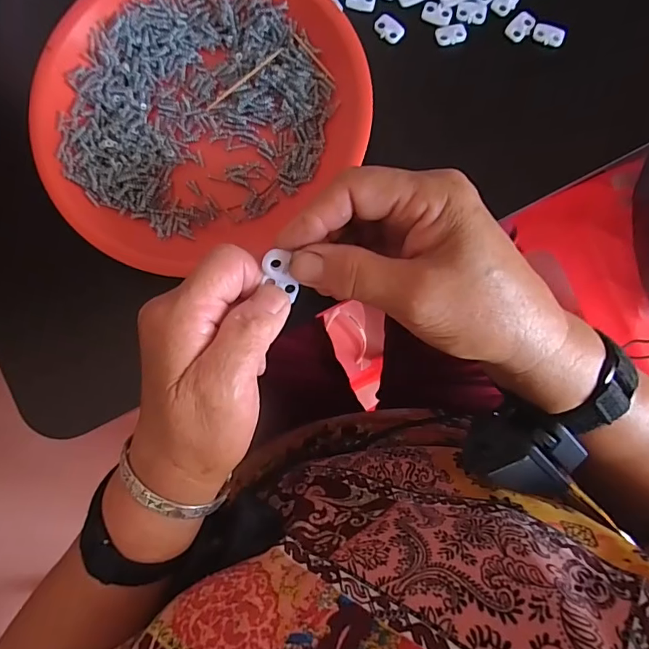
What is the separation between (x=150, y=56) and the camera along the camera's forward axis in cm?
28.6

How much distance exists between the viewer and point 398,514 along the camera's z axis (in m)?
0.243

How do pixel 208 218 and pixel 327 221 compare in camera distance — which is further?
pixel 208 218

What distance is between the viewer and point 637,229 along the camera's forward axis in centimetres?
53.6

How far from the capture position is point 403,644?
17.6cm

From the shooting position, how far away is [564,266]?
2.030ft

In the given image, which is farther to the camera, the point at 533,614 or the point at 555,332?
the point at 555,332

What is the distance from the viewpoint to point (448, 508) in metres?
0.234

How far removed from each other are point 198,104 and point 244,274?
0.145 metres

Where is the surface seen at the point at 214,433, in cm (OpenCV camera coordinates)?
(-4.5, 4.5, 18.8)

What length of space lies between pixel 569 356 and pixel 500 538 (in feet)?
0.287

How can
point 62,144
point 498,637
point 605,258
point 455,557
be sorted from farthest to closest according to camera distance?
point 605,258 → point 62,144 → point 455,557 → point 498,637

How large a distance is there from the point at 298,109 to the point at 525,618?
11.10 inches

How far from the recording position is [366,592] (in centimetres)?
19.6

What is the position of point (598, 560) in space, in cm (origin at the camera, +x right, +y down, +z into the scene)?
(11.8, 10.2, 19.7)

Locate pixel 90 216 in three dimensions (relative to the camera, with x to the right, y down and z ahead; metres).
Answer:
(-0.136, -0.063, 0.266)

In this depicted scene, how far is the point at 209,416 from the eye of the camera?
0.184 m

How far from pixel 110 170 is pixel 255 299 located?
0.141 meters

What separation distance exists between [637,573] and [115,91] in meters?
0.371

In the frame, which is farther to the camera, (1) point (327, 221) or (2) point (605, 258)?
(2) point (605, 258)

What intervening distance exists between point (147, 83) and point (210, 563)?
0.284m

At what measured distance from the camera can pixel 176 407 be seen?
0.606ft

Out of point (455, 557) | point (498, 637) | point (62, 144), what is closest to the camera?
point (498, 637)
